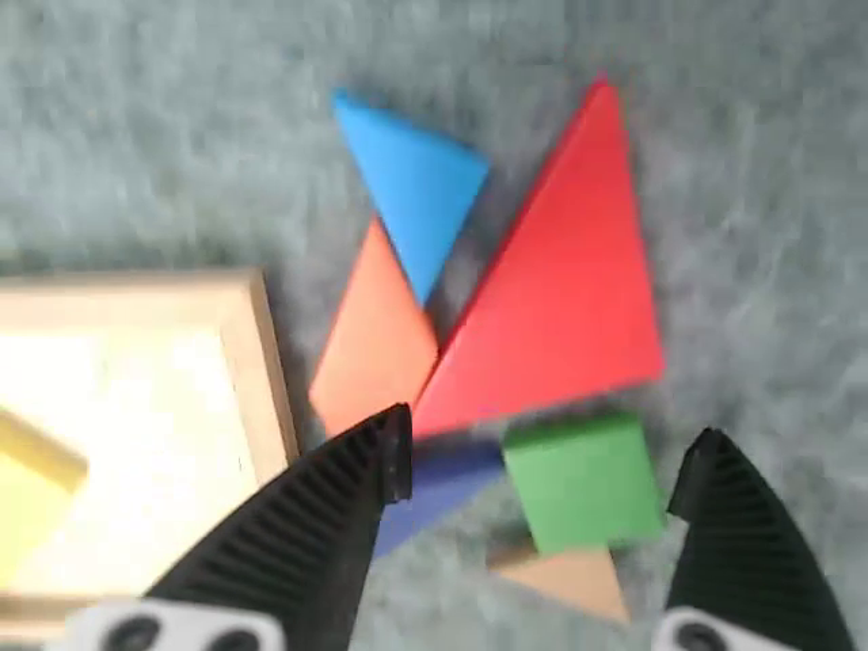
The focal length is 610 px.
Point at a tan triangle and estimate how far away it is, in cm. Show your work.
Position in the image: (570, 577)
Opposite edges: (501, 553), (620, 590)
Size in the image = √((620 - 501)² + (590 - 553)²) = 125 px
Real size ≈ 3.6 cm
Distance from the camera = focal length · real size / size in the image = 610 · 3.6 / 125 = 17.6 cm
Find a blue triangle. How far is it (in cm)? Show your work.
Position in the image: (414, 183)
Opposite edges: (372, 203), (478, 155)
Size in the image = √((478 - 372)² + (203 - 155)²) = 116 px
Real size ≈ 2.4 cm
Distance from the camera = focal length · real size / size in the image = 610 · 2.4 / 116 = 12.6 cm
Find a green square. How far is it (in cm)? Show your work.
Position in the image: (586, 480)
Opposite edges: (519, 498), (653, 467)
Size in the image = √((653 - 519)² + (498 - 467)²) = 138 px
Real size ≈ 3.5 cm
Distance from the camera = focal length · real size / size in the image = 610 · 3.5 / 138 = 15.5 cm
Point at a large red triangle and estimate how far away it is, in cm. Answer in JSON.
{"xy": [556, 290], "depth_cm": 13.7}
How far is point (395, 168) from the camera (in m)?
0.126
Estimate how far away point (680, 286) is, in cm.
14.6
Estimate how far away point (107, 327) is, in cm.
14.6
